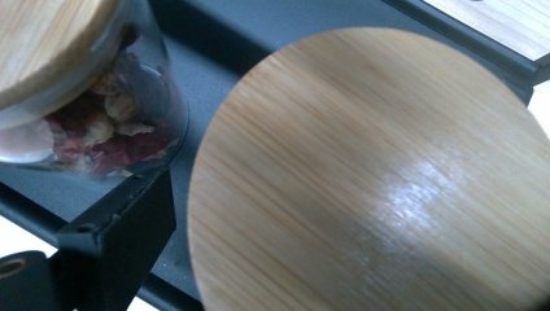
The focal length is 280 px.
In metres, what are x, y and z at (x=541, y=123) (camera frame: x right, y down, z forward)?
(0.165, -0.020, 0.173)

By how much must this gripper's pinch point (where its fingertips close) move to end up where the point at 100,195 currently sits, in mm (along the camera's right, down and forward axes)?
(-84, 11, 8)

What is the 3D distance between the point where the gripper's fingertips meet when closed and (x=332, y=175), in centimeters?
6.6

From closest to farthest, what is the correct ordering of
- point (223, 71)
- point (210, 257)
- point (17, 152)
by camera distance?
1. point (210, 257)
2. point (17, 152)
3. point (223, 71)

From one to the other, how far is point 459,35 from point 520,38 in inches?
2.47

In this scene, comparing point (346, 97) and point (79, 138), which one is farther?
point (79, 138)

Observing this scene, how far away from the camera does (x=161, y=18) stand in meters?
0.145

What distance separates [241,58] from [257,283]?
124 millimetres

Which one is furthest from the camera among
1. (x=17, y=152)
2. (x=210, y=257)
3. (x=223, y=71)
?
(x=223, y=71)

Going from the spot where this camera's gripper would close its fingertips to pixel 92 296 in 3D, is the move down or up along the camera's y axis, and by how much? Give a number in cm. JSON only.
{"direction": "down", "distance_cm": 2.3}

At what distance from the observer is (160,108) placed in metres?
0.095

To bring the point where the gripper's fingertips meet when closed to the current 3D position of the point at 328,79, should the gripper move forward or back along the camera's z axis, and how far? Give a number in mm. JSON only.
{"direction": "back", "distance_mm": 62}

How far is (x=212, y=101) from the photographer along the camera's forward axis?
0.138 m

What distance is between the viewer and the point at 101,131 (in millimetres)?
76

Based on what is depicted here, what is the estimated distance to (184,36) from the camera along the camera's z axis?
0.144 m

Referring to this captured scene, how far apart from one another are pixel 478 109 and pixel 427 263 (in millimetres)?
30

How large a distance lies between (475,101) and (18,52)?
0.262ft

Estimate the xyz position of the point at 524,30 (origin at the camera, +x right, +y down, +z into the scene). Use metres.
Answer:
(0.166, -0.083, 0.187)

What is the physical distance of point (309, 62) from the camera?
51mm

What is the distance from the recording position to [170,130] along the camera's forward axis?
11.1 cm

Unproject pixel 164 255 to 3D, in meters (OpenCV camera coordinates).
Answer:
(-0.047, 0.043, 0.120)

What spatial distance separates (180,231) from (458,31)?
0.182 meters

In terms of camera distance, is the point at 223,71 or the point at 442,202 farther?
the point at 223,71

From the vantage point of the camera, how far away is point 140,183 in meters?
0.078

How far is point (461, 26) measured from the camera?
0.519 ft

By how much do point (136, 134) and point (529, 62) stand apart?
0.664 ft
